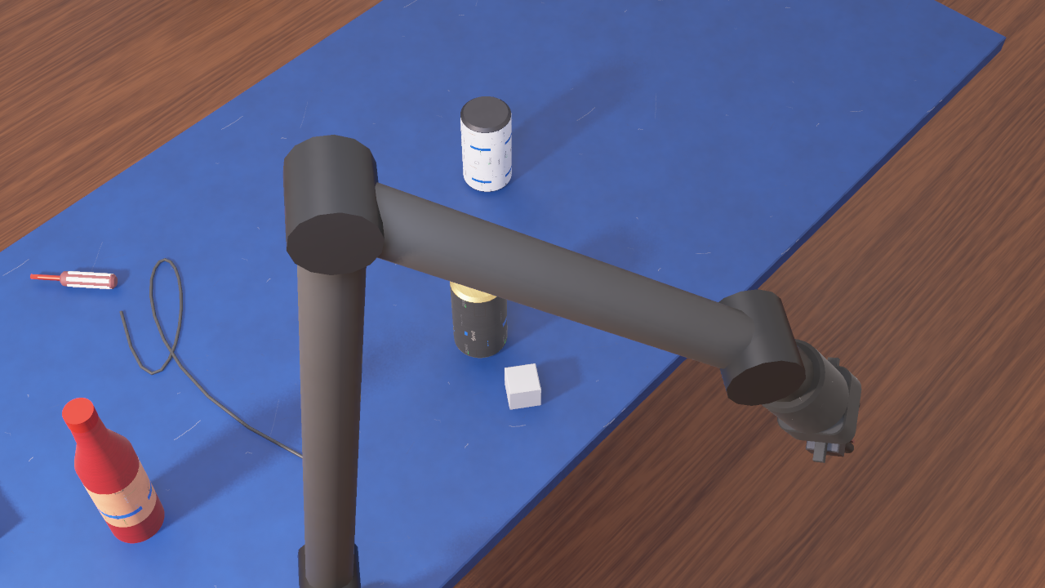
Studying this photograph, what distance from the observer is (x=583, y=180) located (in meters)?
1.677

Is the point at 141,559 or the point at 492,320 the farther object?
the point at 492,320

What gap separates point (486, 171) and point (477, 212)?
57 mm

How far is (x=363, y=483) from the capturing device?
1.398 meters

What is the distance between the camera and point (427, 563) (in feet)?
4.398

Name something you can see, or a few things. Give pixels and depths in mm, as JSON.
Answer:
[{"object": "cube", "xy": [522, 386], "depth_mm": 1433}, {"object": "screwdriver", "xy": [82, 279], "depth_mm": 1549}]

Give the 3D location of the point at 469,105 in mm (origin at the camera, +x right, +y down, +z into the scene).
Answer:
(-68, -244, 1590)

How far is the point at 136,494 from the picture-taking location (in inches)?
50.76

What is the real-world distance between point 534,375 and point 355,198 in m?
0.736

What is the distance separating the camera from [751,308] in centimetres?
89.4

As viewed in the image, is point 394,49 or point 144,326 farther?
point 394,49

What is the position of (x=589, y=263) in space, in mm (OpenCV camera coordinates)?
(45, -21, 826)

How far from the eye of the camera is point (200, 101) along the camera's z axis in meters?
2.727

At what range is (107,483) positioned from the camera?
1246 mm

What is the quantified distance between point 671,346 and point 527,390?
58.1cm

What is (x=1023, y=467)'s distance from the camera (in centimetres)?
218.2

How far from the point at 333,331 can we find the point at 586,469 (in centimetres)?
140.0
